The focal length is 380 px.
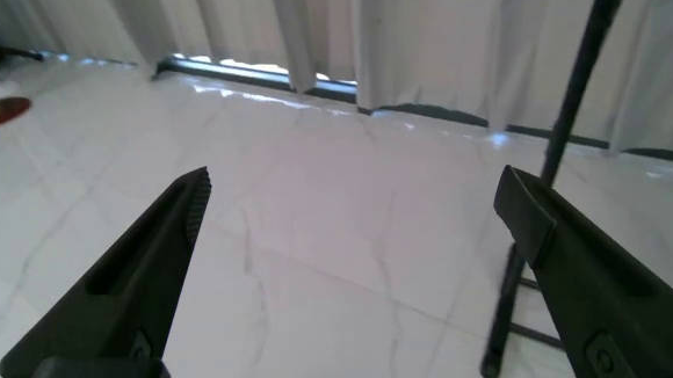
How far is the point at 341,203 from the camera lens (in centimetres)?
128.2

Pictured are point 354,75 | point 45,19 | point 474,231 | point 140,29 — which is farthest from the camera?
point 45,19

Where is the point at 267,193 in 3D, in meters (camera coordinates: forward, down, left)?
(1.351, 0.015, 0.246)

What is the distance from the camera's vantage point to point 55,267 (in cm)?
115.0

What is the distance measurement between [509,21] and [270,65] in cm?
112.6

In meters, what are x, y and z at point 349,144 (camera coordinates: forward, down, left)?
(1.538, -0.180, -0.055)

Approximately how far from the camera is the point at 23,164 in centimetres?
160.7

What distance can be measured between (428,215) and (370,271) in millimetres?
288

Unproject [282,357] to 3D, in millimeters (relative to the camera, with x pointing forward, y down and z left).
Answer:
(893, 403, 128)

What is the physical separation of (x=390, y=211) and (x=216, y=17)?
4.643 ft

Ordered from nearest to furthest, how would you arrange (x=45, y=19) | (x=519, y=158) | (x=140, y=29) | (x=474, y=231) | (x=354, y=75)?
(x=474, y=231), (x=519, y=158), (x=354, y=75), (x=140, y=29), (x=45, y=19)

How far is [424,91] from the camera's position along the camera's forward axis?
5.326 ft

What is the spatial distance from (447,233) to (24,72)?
2881 millimetres

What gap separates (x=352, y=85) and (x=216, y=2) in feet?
2.672

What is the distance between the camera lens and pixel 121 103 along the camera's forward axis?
6.442 ft

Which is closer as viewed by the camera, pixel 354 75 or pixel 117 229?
pixel 117 229

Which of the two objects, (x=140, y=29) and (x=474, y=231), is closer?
(x=474, y=231)

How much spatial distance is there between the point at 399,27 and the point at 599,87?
2.403 ft

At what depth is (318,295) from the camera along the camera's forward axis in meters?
1.018

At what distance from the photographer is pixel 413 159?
4.718 feet

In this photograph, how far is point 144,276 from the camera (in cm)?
14.5

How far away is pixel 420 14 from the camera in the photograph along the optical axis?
143.3cm

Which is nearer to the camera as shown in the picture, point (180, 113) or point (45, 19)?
point (180, 113)
